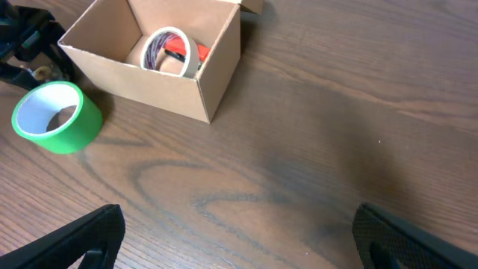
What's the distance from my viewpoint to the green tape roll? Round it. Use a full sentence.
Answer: The green tape roll appears at a camera distance of 34 centimeters.
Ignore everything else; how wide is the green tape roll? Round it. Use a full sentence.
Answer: Side to side, the width of the green tape roll is about 10 centimeters.
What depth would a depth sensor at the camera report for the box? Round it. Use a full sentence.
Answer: Relative to the camera, the box sits at a depth of 35 centimeters.
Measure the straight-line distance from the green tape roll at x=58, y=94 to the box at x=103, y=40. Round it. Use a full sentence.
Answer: The actual distance between the green tape roll at x=58, y=94 and the box at x=103, y=40 is close to 10 centimeters.
